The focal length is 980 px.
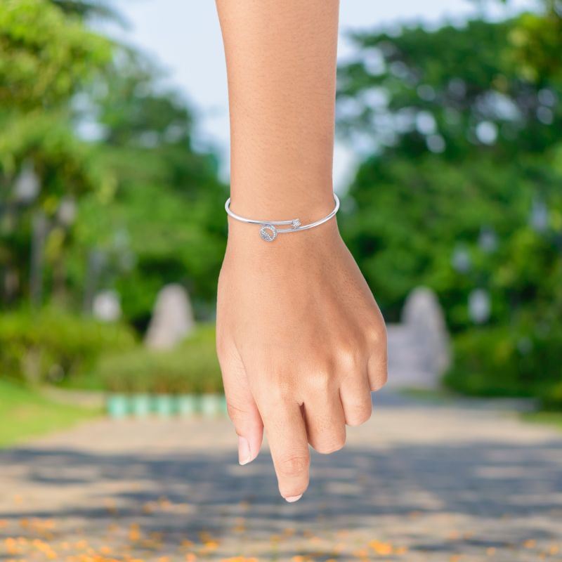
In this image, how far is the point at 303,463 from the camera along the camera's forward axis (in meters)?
0.94

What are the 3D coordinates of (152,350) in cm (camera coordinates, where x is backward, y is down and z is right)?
(-2017, 143, -264)

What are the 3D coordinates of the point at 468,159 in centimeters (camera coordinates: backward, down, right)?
(-3378, -421, 646)

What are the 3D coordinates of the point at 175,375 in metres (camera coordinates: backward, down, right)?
(-19.00, 1.83, -2.05)

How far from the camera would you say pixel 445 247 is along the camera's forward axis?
3722 cm

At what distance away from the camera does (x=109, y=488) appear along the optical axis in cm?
884

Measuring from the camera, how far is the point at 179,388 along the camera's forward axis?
62.7ft

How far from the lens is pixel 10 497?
27.1ft

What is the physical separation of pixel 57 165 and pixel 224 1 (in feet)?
60.5

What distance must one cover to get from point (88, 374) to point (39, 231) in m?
4.04

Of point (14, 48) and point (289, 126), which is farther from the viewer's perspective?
point (14, 48)

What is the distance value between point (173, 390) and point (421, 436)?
6.41 metres

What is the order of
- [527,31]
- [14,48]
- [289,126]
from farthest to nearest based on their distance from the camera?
[527,31] → [14,48] → [289,126]

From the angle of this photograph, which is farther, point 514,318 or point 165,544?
point 514,318

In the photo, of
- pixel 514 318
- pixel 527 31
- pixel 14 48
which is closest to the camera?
pixel 14 48

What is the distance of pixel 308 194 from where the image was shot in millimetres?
949

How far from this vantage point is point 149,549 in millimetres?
6051

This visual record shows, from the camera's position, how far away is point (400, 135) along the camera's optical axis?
3434cm

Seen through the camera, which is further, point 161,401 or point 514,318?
point 514,318

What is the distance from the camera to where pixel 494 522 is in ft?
23.5

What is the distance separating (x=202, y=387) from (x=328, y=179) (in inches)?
724

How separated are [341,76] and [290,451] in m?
32.6

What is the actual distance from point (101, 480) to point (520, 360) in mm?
18142
